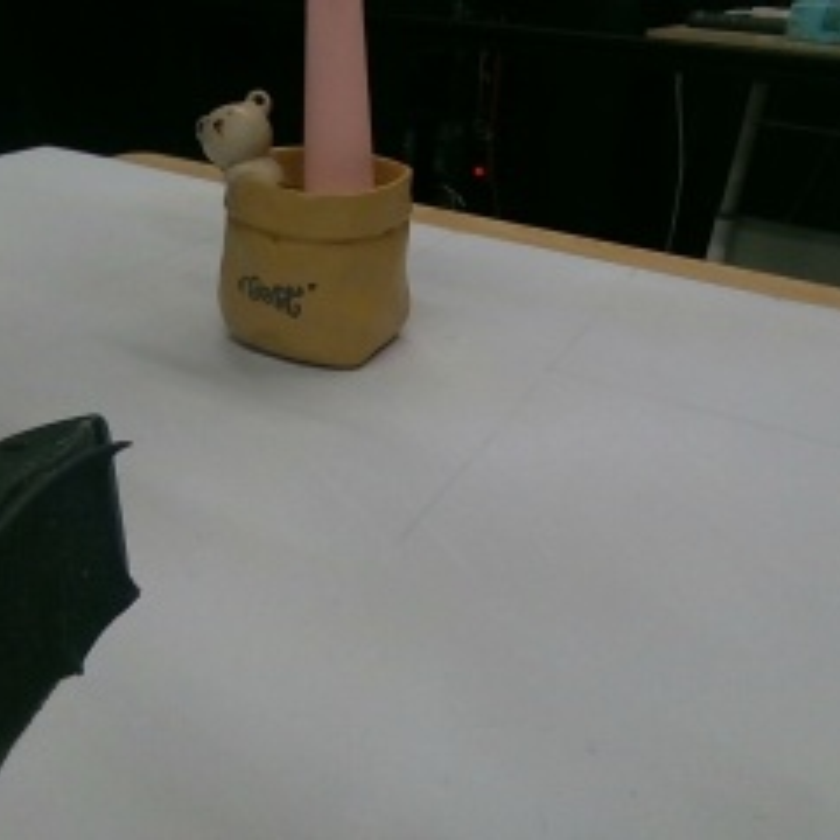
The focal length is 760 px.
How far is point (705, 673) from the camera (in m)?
0.20
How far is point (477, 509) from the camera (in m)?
0.25
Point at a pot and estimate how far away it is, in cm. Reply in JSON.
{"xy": [316, 278], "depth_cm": 30.5}
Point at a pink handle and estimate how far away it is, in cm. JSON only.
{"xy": [337, 89], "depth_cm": 29.8}
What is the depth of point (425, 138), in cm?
191.5
